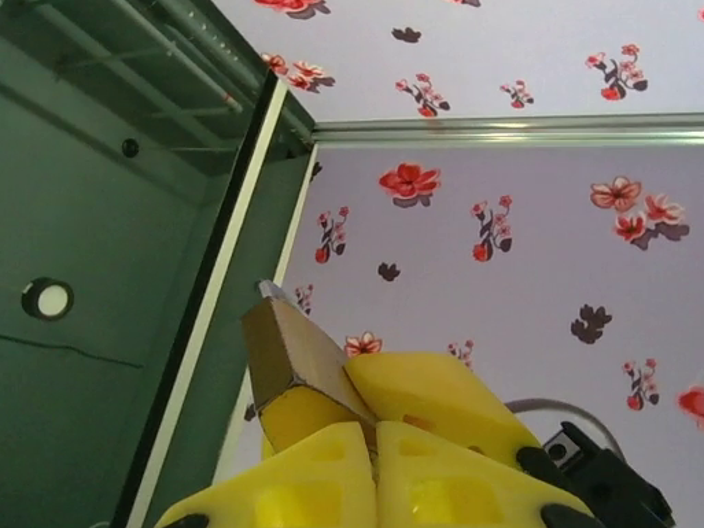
farther of point x=144, y=66 and point x=520, y=342: point x=144, y=66
lens-to-point x=55, y=294 distance: 213cm
point x=529, y=392 distance from lens: 75cm
spatial distance point x=520, y=342 to point x=144, y=66: 218cm
